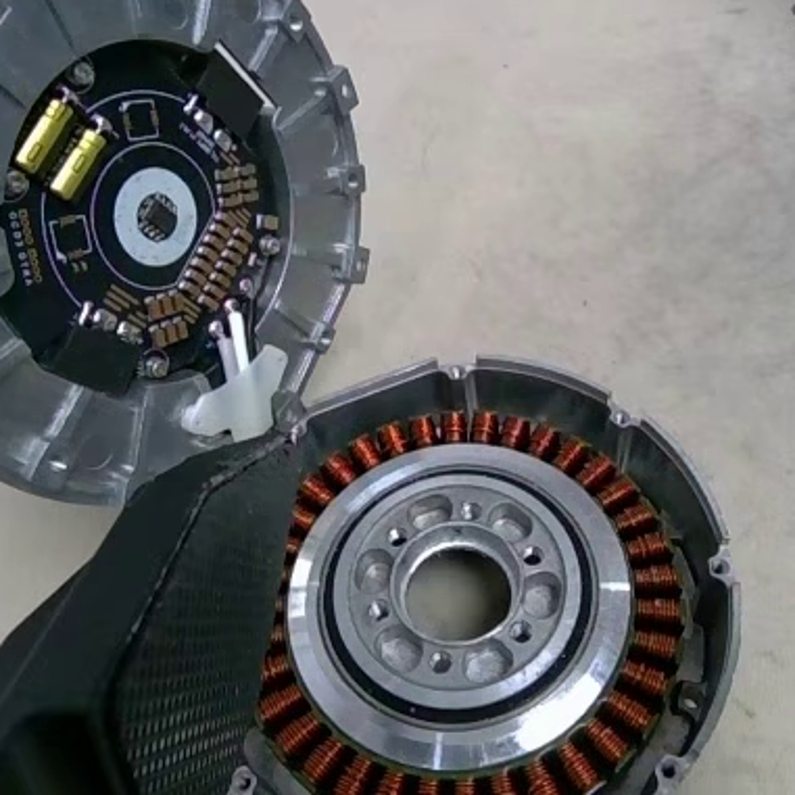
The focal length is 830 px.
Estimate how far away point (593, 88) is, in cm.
26.4
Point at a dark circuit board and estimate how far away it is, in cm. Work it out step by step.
Pixel: (140, 178)
Edge pixels: (131, 383), (146, 41)
Apparent size = √((146 − 131)² + (383 − 41)²) = 342 px
Real size ≈ 5.8 cm
Depth = focal length × real size / apparent size = 830 × 5.8 / 342 = 14.1 cm
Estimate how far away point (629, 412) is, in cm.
17.1
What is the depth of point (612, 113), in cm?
25.6
